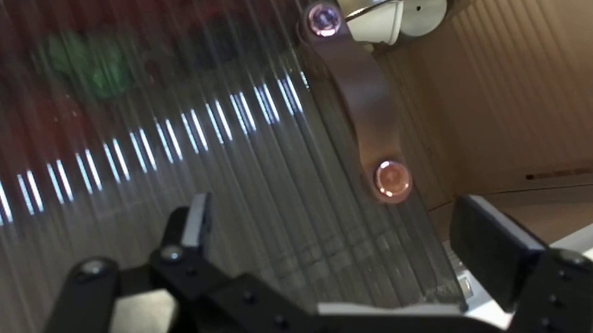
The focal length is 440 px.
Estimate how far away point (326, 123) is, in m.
0.198
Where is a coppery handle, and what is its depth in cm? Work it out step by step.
Pixel: (351, 68)
Opposite edges: (319, 3), (405, 199)
Span in pixels = sqrt((405 - 319)**2 + (199 - 3)**2) = 214 px
Actual span ~ 9.7 cm
Distance = focal length * actual span / span in pixels = 440 * 9.7 / 214 = 19.9 cm
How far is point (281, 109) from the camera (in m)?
0.197
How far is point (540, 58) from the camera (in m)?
0.379
